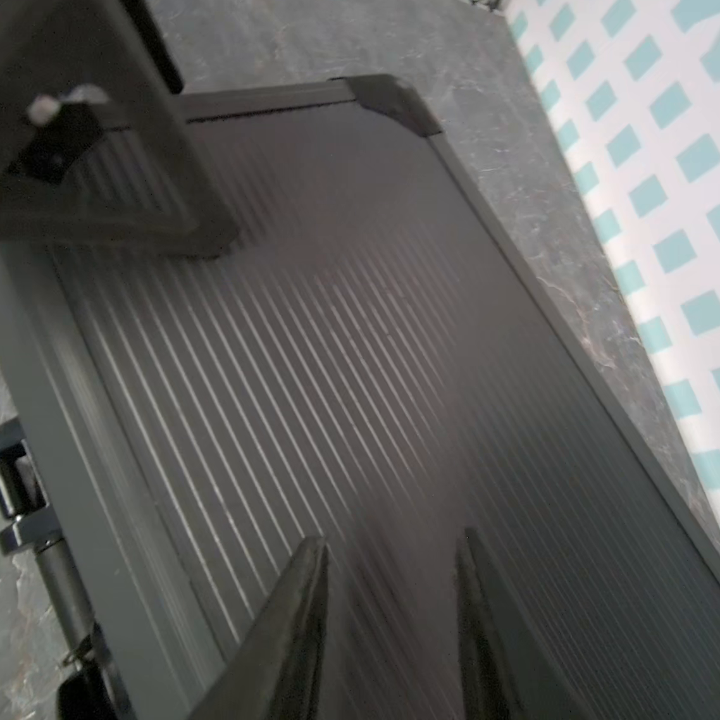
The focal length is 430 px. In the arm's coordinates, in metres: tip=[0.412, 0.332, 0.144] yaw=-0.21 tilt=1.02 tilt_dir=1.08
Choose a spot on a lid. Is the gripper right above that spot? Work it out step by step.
Lid: pixel (347, 322)
Going straight down, the gripper lands at: (336, 572)
Offset right in the image ≈ -0.002 m
Offset up in the image ≈ 0.077 m
Image right, in the arm's axes = (cos(yaw), sin(yaw)) = (cos(-0.21), sin(-0.21)) = (0.978, -0.208)
Image up, in the arm's axes = (-sin(yaw), cos(yaw)) = (0.208, 0.978)
Move = offset right · image right + offset up · image up = -0.002 · (0.978, -0.208) + 0.077 · (0.208, 0.978) = (0.014, 0.076) m
Goal = tip + move = (0.412, 0.332) + (0.014, 0.076) = (0.426, 0.408) m
Distance to move = √(0.014² + 0.076²) = 0.077 m
Lined up (within 0.02 m)? 0.077 ≥ 0.02, so no
